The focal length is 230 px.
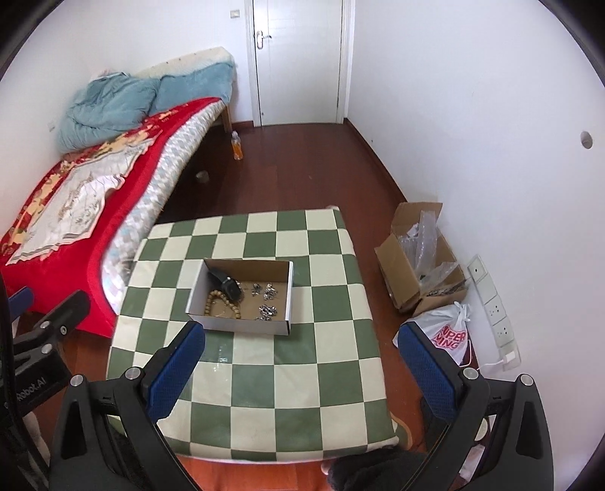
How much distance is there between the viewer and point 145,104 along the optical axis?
1273 mm

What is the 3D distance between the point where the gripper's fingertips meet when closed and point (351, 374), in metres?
0.302

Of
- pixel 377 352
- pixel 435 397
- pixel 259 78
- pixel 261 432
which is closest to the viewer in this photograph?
pixel 435 397

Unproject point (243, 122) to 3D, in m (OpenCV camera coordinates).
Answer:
(-0.595, -1.376, 2.063)

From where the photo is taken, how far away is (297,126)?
2.099 metres

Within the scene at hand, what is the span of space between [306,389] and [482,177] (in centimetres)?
85.9

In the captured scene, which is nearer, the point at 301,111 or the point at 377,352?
the point at 377,352

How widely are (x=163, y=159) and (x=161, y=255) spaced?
1.872 feet

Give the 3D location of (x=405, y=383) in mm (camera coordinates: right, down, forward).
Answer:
(390, 475, 712)

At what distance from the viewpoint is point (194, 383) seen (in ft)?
1.129

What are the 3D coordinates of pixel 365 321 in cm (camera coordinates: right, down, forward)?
(12.4, 12.5, 42.8)

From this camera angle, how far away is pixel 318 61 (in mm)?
1601

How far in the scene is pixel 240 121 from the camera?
6.718ft

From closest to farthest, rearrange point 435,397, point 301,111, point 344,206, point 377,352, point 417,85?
point 435,397 → point 377,352 → point 417,85 → point 344,206 → point 301,111

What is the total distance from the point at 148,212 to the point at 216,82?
1529 mm

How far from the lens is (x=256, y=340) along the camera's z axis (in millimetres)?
403

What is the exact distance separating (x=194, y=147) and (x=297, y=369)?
1.144m

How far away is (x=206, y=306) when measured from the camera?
433 mm

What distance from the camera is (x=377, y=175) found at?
60.79 inches

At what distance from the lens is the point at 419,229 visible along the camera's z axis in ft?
2.972

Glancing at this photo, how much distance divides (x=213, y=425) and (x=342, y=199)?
50.76 inches

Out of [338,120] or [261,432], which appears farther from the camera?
[338,120]

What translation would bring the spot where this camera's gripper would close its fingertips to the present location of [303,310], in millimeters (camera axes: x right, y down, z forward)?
(4, 67, 315)

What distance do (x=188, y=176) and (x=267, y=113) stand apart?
1094 millimetres

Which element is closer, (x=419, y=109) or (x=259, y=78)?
(x=419, y=109)

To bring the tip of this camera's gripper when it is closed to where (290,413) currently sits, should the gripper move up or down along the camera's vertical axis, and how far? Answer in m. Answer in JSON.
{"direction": "down", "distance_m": 0.223}

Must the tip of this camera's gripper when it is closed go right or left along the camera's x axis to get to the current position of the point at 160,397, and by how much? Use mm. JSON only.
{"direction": "left", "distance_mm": 51}
